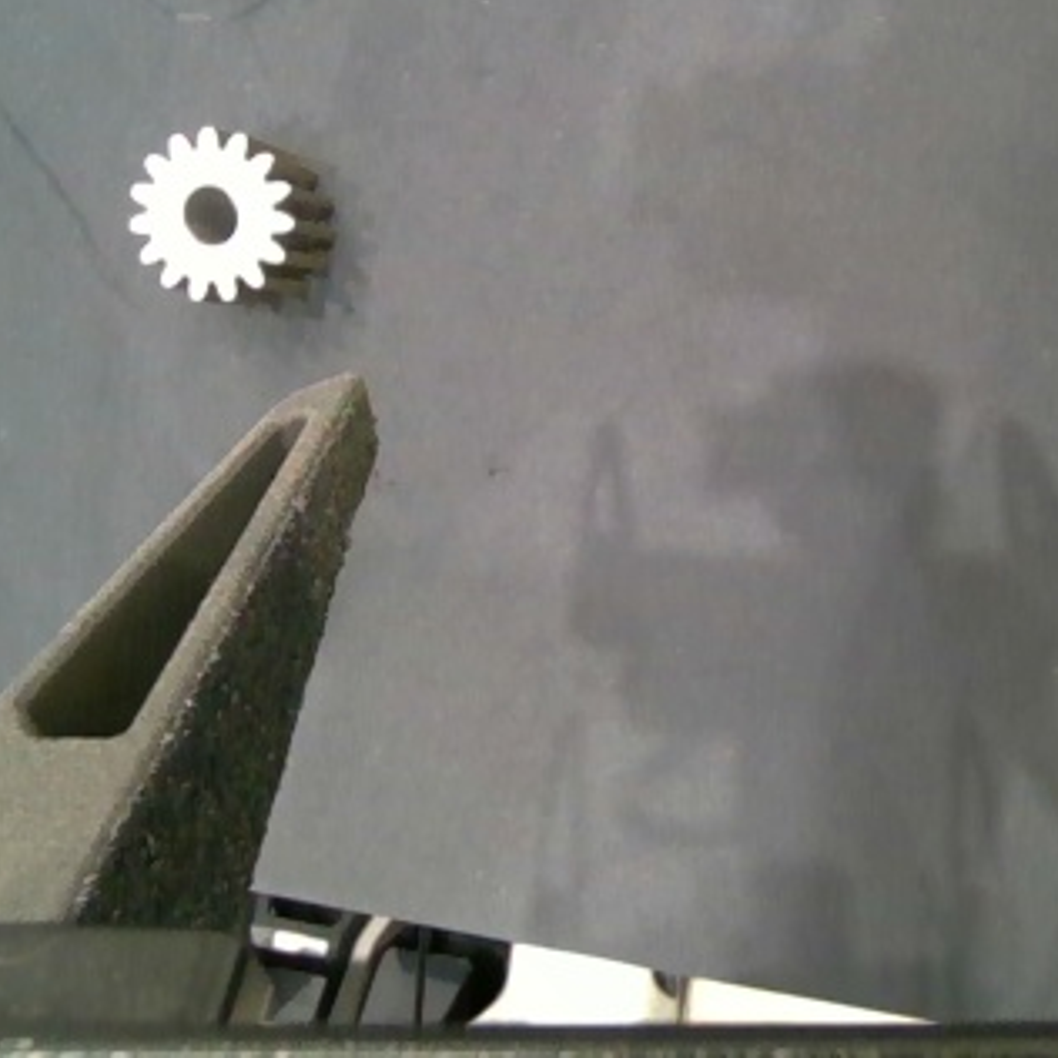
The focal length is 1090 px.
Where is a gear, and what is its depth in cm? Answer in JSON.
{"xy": [232, 219], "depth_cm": 27.3}
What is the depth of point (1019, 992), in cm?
28.3
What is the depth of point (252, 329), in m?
0.289
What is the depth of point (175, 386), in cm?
29.3
